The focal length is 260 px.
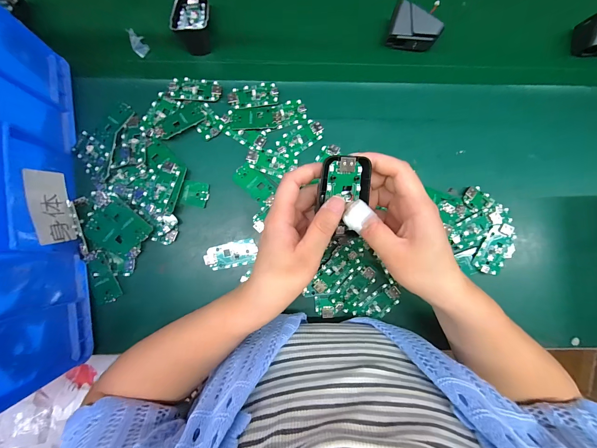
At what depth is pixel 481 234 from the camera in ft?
1.082

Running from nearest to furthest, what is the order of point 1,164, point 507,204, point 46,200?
point 1,164, point 46,200, point 507,204

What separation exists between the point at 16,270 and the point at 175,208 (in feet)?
0.491

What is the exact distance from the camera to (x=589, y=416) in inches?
8.29

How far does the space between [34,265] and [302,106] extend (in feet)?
1.134

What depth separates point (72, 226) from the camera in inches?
12.28

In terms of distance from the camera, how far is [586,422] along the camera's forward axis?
8.09 inches

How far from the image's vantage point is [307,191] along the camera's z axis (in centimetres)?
24.1

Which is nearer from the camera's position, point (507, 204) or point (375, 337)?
point (375, 337)

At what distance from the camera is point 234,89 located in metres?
0.342

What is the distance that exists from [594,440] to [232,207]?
0.383 metres

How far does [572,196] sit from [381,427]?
1.278ft

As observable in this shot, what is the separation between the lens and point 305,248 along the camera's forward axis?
200 millimetres

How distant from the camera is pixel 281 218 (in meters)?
0.207

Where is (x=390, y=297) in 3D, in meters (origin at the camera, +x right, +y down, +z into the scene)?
(0.115, 0.092, 0.327)

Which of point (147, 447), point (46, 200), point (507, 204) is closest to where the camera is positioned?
point (147, 447)

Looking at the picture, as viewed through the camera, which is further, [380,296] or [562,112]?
[562,112]

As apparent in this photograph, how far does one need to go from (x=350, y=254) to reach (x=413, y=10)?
0.313 m

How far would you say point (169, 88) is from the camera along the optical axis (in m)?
0.333

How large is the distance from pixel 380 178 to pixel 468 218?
180 millimetres

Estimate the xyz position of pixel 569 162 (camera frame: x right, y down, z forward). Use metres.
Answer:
(0.364, -0.083, 0.350)

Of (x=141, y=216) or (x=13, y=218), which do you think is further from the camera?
(x=141, y=216)

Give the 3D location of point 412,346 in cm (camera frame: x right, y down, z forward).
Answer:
(10.3, 11.1, 23.6)
